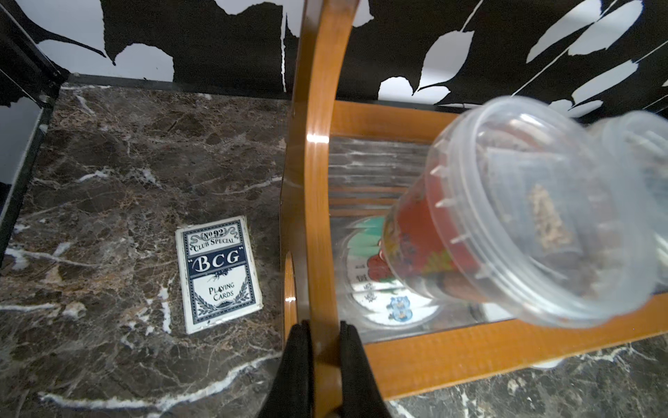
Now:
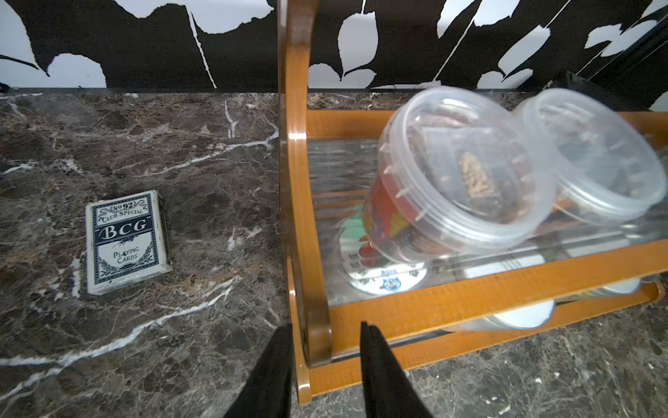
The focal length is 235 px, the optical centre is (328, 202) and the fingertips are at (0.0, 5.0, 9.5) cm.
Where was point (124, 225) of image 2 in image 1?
[217, 256]
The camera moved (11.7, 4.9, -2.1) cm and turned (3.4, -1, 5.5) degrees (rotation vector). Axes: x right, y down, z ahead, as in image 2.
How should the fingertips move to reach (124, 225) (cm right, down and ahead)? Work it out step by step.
Match in image 1: (217, 256)
Lens distortion: small
With the camera's turn undone = (217, 256) rotated by (-3.4, 1, -5.5) degrees = (227, 281)
Shift in x = 227 - 124 = 103 px
Pixels from centre = 227 - 328 = -101 px
Depth = (focal length · move right - pixels from centre · move ahead) / shift = (235 · 11.7 - (-101) · (-2.1)) / 103 = (2749.5 - 212.1) / 103 = 2537.4 / 103 = 24.6 cm
Right of the camera = (x - centre x) · depth / focal length = (124 - 328) · 24.6 / 235 = -21.4 cm
Down from the camera = (y - centre y) · depth / focal length = (225 - 202) · 24.6 / 235 = 2.4 cm
From the fingertips = (right, down, depth) - fingertips = (-21.4, 2.4, 24.6) - (0.0, 5.0, 9.5) = (-21.4, -2.6, 15.1) cm
Is that point where the fingertips would close? no
